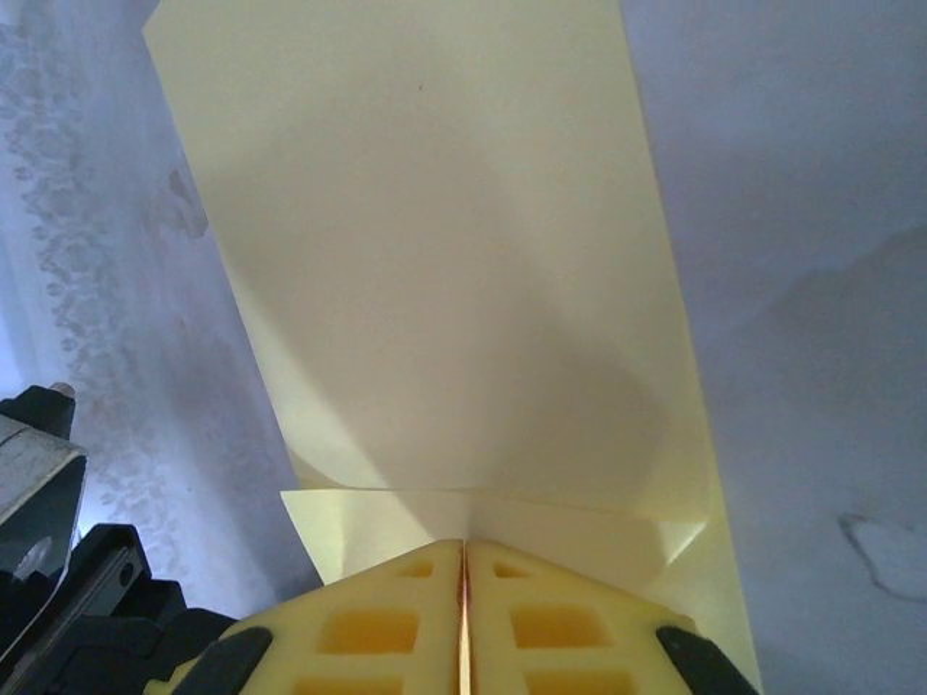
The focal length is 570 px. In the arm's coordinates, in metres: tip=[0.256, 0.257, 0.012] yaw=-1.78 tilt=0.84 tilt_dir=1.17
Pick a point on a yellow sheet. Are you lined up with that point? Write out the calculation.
Yellow sheet: at (426, 180)
Where the gripper would land if it went straight down: (481, 560)
Error right in the picture ≈ -0.011 m
Error up in the picture ≈ 0.060 m
Picture right, in the arm's axes = (cos(yaw), sin(yaw)) = (cos(-1.78), sin(-1.78)) = (-0.208, -0.978)
Picture up, in the arm's axes = (-sin(yaw), cos(yaw)) = (0.978, -0.208)
Move = error right × picture right + error up × picture up = -0.011 × (-0.208, -0.978) + 0.060 × (0.978, -0.208) = (0.061, -0.002) m
Target = tip + move = (0.256, 0.257) + (0.061, -0.002) = (0.317, 0.255) m
Distance to move = √(0.061² + (-0.002)²) = 0.061 m
Lined up (within 0.02 m)? 0.061 ≥ 0.02, so no
